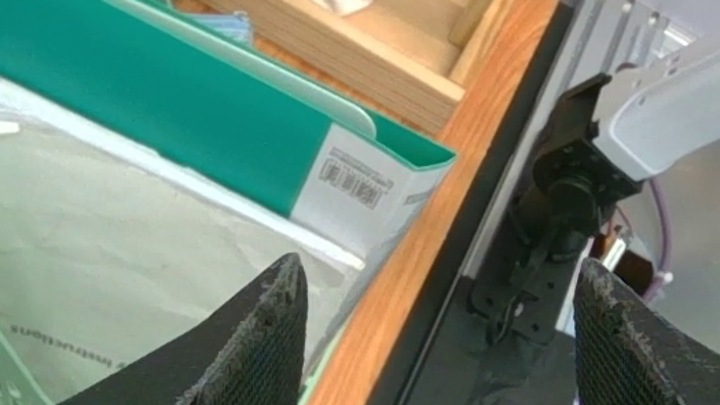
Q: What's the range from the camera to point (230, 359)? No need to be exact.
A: Its depth is about 102 millimetres.
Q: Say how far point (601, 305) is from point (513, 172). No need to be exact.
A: approx 637 millimetres
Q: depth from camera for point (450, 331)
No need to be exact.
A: Depth: 660 millimetres.
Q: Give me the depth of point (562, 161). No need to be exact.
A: Roughly 603 millimetres.
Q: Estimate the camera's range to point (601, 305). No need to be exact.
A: About 123 millimetres.
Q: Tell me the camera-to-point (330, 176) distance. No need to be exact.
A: Point (330, 176) sits about 351 millimetres away.
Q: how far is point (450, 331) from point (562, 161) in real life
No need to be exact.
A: The distance is about 154 millimetres.
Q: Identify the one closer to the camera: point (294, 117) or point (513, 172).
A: Point (294, 117) is nearer the lens.
